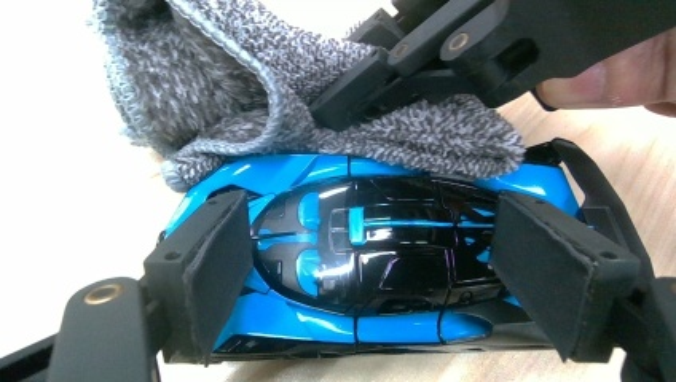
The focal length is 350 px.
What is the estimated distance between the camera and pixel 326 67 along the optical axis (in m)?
0.119

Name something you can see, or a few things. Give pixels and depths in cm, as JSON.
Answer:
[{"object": "blue car", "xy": [359, 263], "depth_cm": 8.8}]

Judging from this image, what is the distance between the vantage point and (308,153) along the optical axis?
0.117 meters

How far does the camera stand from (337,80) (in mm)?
121

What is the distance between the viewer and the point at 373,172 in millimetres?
110

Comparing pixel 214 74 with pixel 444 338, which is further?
pixel 214 74

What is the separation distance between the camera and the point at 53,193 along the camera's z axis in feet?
0.433

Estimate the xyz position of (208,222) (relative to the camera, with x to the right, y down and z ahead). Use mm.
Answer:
(-29, 7, 76)

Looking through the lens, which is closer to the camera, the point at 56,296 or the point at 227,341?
the point at 227,341

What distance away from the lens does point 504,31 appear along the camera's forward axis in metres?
0.071

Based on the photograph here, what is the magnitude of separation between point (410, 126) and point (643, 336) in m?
0.076

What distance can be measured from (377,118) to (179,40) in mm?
69

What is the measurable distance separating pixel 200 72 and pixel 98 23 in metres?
0.033

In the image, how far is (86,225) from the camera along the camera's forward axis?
0.127 meters

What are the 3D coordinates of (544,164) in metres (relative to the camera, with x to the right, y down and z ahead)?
(0.064, -0.008, 0.108)

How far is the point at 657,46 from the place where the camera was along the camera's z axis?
0.075 metres
